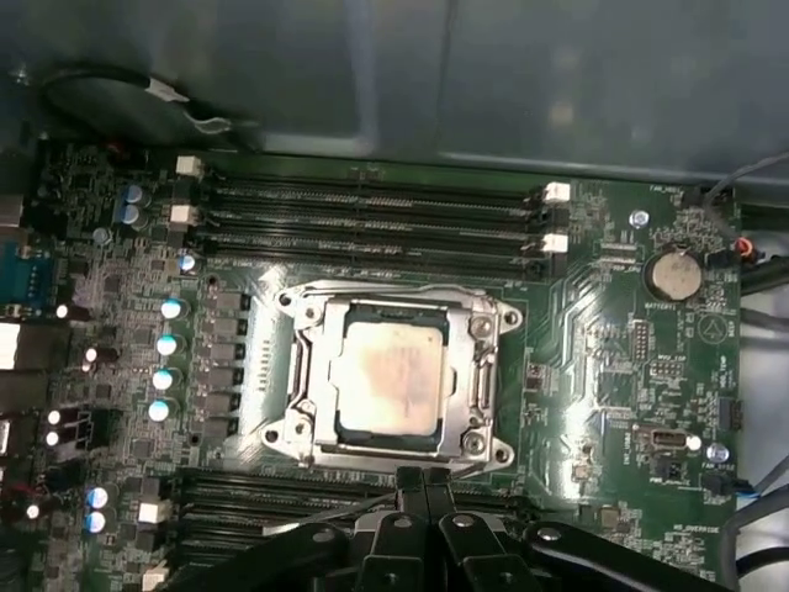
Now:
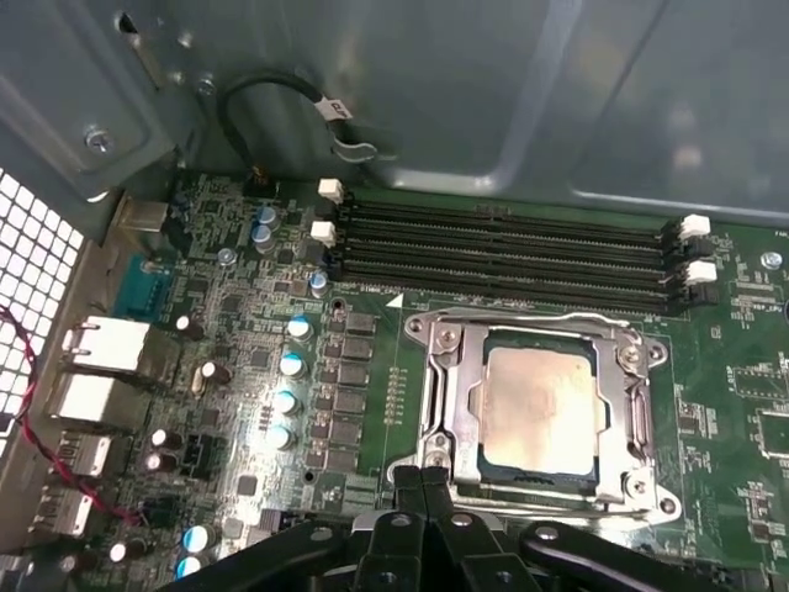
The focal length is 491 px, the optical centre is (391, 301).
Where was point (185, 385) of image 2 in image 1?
[78, 364]
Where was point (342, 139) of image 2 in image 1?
[192, 115]
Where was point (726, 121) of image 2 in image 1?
[567, 102]
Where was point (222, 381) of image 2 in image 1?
[111, 359]
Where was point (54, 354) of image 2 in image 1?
out of view
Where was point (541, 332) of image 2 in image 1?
[400, 305]
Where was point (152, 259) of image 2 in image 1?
[29, 243]
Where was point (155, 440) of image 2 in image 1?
[52, 420]
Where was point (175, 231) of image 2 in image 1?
[42, 217]
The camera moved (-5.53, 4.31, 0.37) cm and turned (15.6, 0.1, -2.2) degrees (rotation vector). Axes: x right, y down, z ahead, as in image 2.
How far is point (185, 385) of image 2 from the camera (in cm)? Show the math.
Match in image 1: (78, 364)
Lens distortion: small
Corrected for the turn = (78, 364) rotated by (-15.6, -0.1, 2.2) degrees = (49, 495)
Parallax in x = 49 − 185 = -136 px
Pixels from centre = 49 − 391 = -342 px
Depth = (focal length × move right − pixels from centre × move ahead) / parallax = (491 × (-5.53) − (-342) × 0.37) / (-136) = (-2715.23 − (-126.54)) / (-136) = -2588.69 / (-136) = 19.0 cm
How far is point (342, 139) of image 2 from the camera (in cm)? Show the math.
Match in image 1: (192, 115)
Lens distortion: small
Corrected for the turn = (192, 115) rotated by (-15.6, -0.1, 2.2) degrees = (208, 250)
Parallax in x = 208 − 342 = -134 px
Pixels from centre = 208 − 391 = -183 px
Depth = (focal length × move right − pixels from centre × move ahead) / parallax = (491 × (-5.53) − (-183) × 0.37) / (-134) = (-2715.23 − (-67.71)) / (-134) = -2647.52 / (-134) = 19.8 cm
